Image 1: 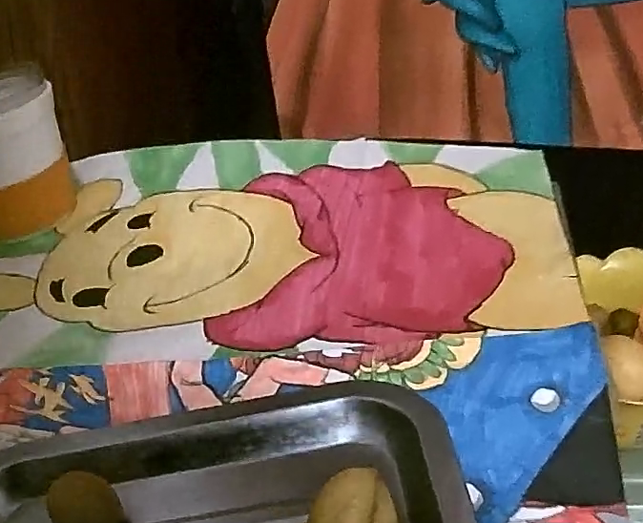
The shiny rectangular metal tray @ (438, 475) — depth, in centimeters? Roughly 23.0 cm.
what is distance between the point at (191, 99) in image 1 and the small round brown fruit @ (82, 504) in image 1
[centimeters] Roughly 56.3 cm.
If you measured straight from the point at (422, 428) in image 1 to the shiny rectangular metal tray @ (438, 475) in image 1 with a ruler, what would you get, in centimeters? Roughly 2.3 cm.
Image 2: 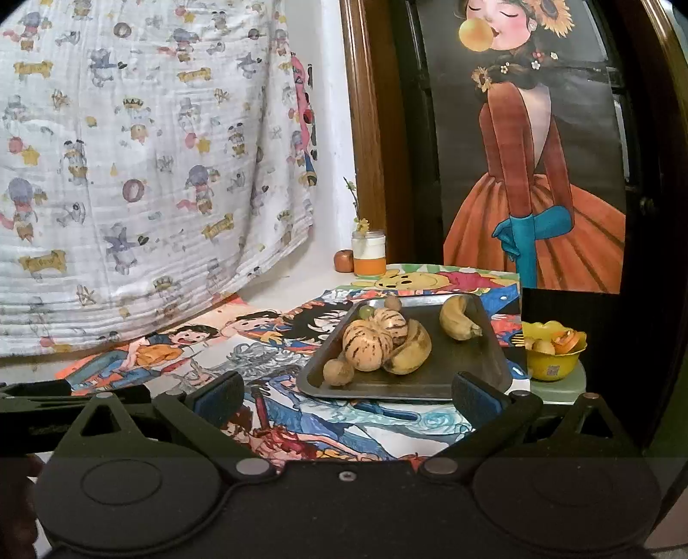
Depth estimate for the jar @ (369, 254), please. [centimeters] Roughly 74.0 cm.
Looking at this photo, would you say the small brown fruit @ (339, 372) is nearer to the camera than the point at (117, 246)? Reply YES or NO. YES.
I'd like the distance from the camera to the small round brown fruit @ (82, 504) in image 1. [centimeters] Roughly 23.6 cm.
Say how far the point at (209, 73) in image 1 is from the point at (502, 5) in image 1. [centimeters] Roughly 29.8 cm.
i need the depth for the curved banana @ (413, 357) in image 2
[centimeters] Roughly 30.5 cm.
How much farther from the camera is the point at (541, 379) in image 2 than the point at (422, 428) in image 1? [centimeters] 41.5 cm.
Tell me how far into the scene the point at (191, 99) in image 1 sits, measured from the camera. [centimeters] Roughly 73.4 cm.
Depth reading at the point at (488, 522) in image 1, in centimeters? Roughly 23.1 cm.
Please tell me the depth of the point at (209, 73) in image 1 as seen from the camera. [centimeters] Roughly 71.6 cm.
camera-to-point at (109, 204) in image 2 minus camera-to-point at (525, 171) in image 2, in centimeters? Roughly -43.2 cm.
